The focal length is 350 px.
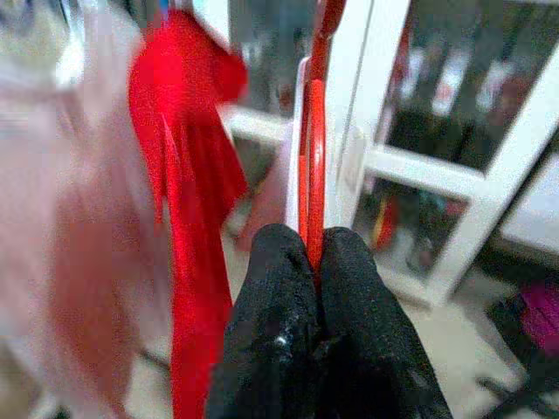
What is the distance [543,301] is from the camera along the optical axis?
2.900 feet

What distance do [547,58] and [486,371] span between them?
77.3 centimetres

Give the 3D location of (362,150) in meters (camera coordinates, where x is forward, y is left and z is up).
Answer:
(0.790, -0.189, 0.123)

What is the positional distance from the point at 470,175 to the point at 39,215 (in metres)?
0.757

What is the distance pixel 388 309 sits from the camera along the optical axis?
6.5 centimetres

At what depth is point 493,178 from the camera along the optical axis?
2.351ft

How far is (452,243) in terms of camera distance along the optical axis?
853 millimetres

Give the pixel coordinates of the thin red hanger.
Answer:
[314,132]

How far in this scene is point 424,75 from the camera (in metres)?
0.700

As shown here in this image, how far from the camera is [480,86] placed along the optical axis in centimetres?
67.2

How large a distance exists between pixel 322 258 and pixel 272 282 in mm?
23

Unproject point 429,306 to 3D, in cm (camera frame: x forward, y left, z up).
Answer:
(103.9, -45.1, -30.4)

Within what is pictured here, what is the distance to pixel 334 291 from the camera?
0.234 feet

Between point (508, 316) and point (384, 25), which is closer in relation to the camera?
point (384, 25)

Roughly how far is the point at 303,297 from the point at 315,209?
0.029 meters

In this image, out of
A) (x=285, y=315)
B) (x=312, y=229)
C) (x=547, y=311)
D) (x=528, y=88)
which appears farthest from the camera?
(x=547, y=311)

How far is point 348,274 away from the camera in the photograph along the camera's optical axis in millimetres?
73

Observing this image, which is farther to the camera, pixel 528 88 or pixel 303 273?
pixel 528 88
